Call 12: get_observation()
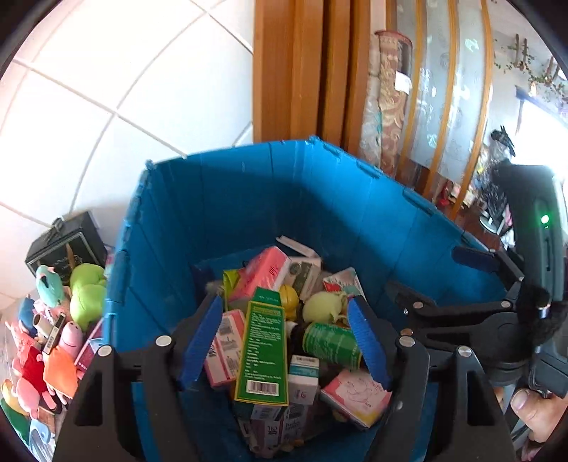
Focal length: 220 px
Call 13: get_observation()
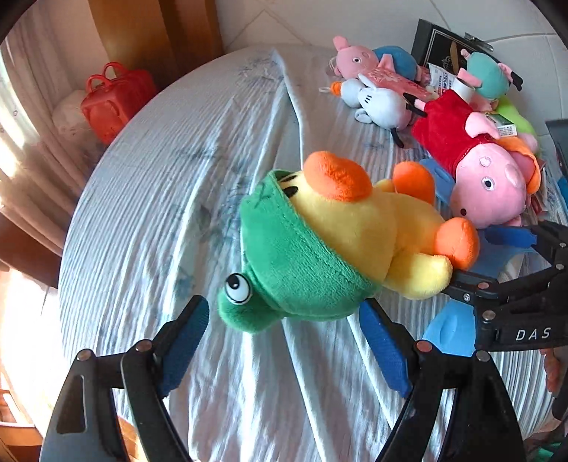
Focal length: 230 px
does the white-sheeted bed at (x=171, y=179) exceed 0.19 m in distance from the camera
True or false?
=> True
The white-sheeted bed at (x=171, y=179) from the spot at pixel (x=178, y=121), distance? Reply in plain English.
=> Best guess: 0.159 m.
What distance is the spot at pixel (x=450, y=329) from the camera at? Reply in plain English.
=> Looks like 0.161 m.
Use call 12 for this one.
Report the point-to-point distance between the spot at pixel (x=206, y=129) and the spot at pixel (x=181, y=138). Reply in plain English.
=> Best guess: 0.091 m.
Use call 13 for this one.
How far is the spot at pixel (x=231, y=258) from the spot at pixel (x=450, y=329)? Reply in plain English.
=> Straight line: 0.235 m.
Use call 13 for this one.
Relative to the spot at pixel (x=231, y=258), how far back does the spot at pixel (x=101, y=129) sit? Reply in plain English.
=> 0.309 m farther.
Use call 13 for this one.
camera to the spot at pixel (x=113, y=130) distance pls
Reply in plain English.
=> About 0.535 m.
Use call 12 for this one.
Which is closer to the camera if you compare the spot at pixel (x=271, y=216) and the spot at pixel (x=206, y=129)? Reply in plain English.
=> That's the spot at pixel (x=271, y=216).
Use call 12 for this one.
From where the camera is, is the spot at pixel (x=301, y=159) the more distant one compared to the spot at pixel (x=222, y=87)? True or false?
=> False
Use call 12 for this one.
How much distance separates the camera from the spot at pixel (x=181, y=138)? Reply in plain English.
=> Somewhere near 0.610 m.
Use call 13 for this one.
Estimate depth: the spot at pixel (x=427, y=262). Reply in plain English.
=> The spot at pixel (x=427, y=262) sits about 0.121 m away.
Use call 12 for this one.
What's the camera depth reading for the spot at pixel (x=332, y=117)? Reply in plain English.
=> Estimated at 0.677 m.
